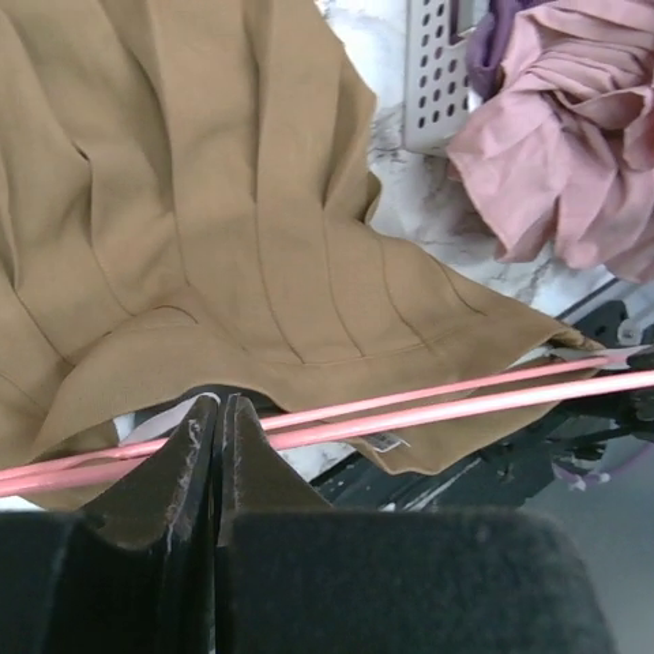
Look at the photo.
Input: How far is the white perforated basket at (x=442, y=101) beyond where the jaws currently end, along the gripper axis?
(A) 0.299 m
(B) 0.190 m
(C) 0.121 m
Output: A
